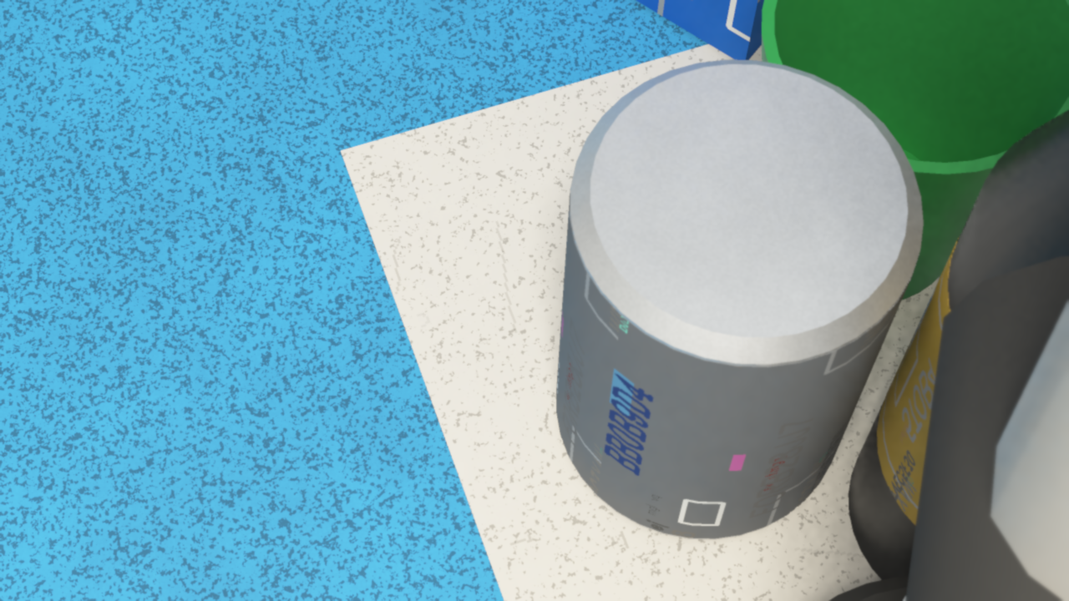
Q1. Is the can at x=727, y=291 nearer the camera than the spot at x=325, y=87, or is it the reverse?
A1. the can at x=727, y=291

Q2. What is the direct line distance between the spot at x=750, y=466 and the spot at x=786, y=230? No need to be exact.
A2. approx. 6cm

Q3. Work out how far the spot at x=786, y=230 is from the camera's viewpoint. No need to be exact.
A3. approx. 37cm

